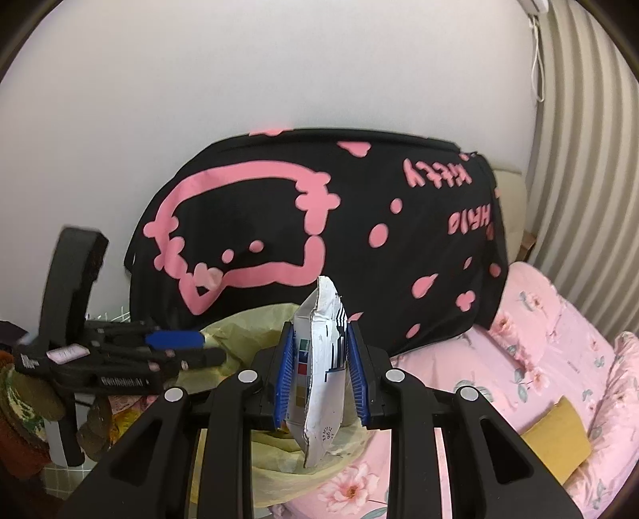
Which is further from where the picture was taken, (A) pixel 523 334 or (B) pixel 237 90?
(A) pixel 523 334

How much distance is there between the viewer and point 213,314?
1.234ft

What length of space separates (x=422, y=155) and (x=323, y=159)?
28.5cm

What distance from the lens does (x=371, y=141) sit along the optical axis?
17.85 inches

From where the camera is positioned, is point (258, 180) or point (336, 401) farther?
point (258, 180)

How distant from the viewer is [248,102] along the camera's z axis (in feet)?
1.091

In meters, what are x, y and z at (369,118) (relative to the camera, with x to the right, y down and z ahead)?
(0.106, -0.322, 0.454)

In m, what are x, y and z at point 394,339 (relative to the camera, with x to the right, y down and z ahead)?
(0.188, 0.179, 0.581)

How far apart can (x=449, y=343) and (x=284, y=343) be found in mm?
669

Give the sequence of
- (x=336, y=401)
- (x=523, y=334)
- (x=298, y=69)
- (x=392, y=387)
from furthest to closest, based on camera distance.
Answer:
1. (x=523, y=334)
2. (x=298, y=69)
3. (x=336, y=401)
4. (x=392, y=387)

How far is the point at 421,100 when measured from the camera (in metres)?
0.488

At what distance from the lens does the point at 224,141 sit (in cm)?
34.6

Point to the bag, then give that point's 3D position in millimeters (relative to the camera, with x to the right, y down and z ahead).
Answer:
[239,331], at (-101, 80, 291)

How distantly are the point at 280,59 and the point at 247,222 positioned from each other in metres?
0.298

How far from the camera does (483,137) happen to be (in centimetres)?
69.3

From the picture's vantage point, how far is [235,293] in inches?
14.70

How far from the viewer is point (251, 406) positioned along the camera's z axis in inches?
2.70

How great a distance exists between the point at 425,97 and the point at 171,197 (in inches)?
24.74
